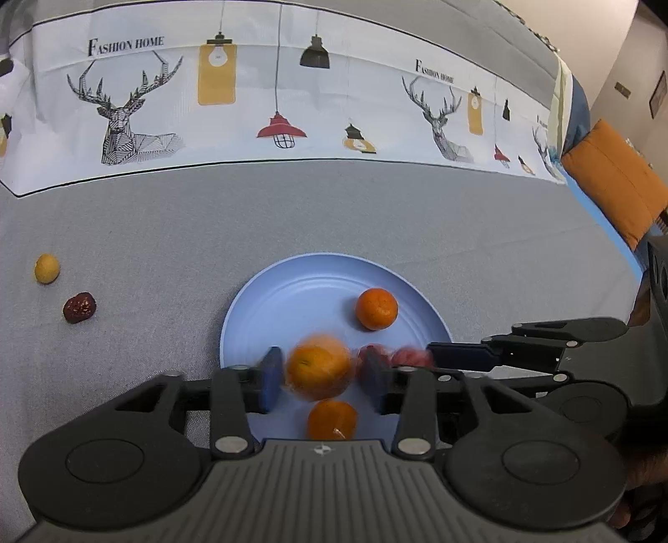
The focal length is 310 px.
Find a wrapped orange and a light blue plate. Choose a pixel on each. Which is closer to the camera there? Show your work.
Wrapped orange: pixel (320, 372), depth ≈ 14.1 cm
Light blue plate: pixel (301, 288), depth ≈ 28.1 cm
Compare the depths: 14.1 < 28.1
Answer: wrapped orange
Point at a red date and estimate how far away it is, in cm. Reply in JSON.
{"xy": [79, 308], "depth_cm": 19.7}
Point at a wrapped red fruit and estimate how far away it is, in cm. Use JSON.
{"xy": [411, 357], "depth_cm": 20.1}
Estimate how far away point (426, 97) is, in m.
0.569
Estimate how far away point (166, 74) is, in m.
0.355
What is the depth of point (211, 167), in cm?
37.3
